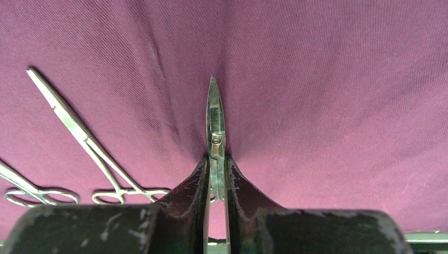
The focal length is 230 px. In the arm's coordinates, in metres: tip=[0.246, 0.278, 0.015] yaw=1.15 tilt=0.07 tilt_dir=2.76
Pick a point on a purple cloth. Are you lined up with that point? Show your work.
Purple cloth: at (328, 68)
Spot straight below the gripper: (218, 160)
Error right in the image ≈ 0.047 m
Error up in the image ≈ 0.070 m
Image right, in the arm's axes = (cos(yaw), sin(yaw)) = (cos(1.15), sin(1.15)) = (0.408, 0.913)
Image up, in the arm's axes = (-sin(yaw), cos(yaw)) = (-0.913, 0.408)
Move = error right · image right + error up · image up = 0.047 · (0.408, 0.913) + 0.070 · (-0.913, 0.408) = (-0.045, 0.071) m
New position = tip + move = (0.246, 0.278) + (-0.045, 0.071) = (0.201, 0.349) m
Length of the move = √((-0.045)² + 0.071²) = 0.084 m
Lined up (within 0.02 m)? 0.084 ≥ 0.02, so no
